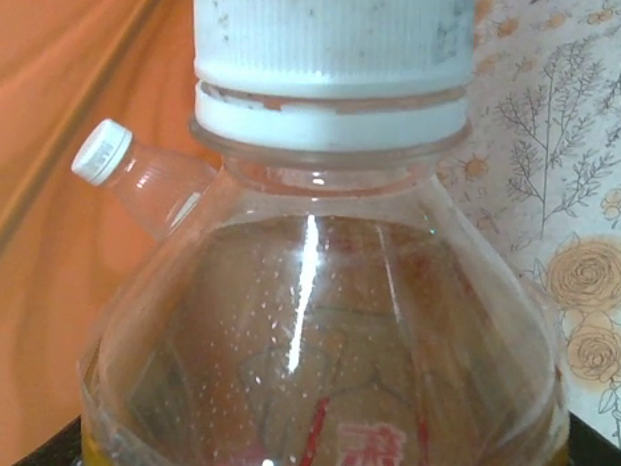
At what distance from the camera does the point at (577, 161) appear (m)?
0.303 meters
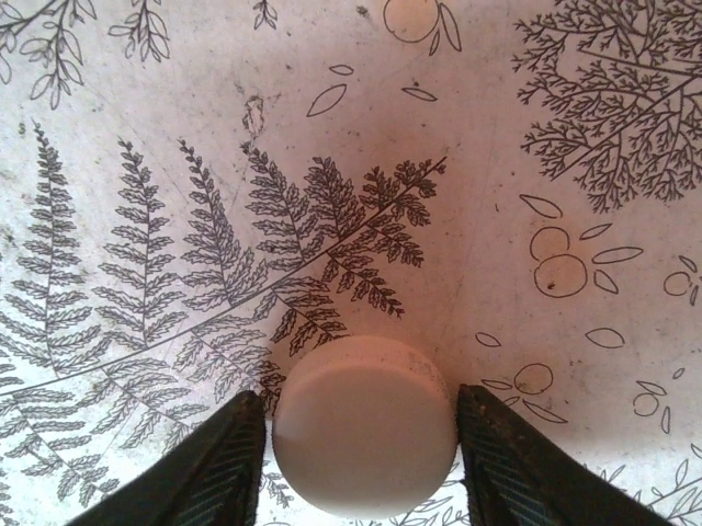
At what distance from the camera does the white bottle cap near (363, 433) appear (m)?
0.087 meters
